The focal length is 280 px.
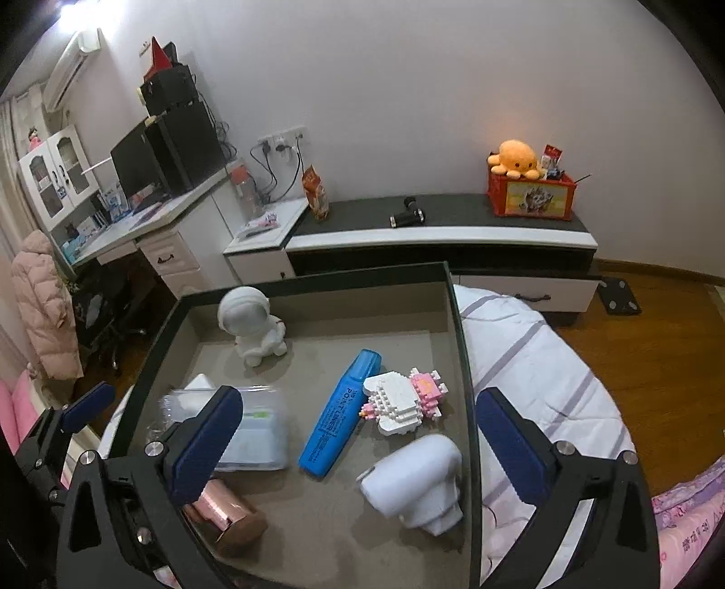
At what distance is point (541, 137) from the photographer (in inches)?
30.80

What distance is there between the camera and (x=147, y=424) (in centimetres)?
19.5

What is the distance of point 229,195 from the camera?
3.572ft

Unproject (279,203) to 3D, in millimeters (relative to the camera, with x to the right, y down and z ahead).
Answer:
(-373, -519, 1250)

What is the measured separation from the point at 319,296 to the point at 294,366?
6.7 centimetres

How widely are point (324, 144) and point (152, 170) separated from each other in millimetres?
915

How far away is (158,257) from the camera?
0.943m

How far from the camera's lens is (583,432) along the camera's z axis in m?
0.140

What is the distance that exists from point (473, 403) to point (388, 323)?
125mm

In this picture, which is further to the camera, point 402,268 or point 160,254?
point 160,254

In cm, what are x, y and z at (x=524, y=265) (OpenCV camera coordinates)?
(59.1, -16.0, 85.1)

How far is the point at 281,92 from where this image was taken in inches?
34.21

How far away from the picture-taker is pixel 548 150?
78.8 cm

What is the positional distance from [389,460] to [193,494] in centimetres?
9.8

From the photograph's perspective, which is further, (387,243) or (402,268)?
(387,243)

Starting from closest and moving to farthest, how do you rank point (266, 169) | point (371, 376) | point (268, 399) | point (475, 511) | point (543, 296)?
point (475, 511) → point (268, 399) → point (371, 376) → point (543, 296) → point (266, 169)

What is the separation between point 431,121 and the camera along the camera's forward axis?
2.886 ft

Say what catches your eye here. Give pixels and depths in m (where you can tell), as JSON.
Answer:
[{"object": "red box", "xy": [530, 195], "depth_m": 0.796}, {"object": "dark-rimmed tray", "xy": [458, 326], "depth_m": 0.175}, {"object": "blue marker", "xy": [341, 415], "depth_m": 0.187}, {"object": "striped white bed cover", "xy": [535, 363], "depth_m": 0.191}, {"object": "copper tin", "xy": [227, 517], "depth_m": 0.120}, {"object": "clear plastic box", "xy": [261, 435]}]
